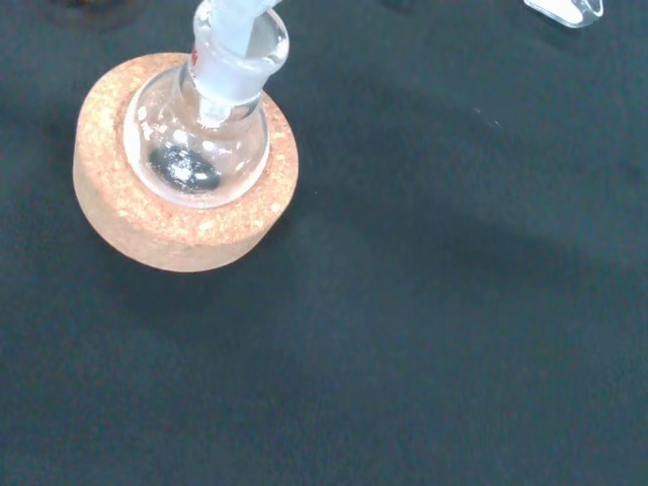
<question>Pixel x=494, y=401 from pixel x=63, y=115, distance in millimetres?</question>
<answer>209</answer>
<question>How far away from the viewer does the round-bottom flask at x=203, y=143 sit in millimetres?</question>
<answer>205</answer>
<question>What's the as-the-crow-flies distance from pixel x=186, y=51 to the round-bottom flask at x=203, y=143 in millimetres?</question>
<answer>85</answer>
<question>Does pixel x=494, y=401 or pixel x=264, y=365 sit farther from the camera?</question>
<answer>pixel x=494, y=401</answer>
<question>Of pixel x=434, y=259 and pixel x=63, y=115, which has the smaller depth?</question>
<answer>pixel x=63, y=115</answer>
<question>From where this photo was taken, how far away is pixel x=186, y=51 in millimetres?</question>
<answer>270</answer>
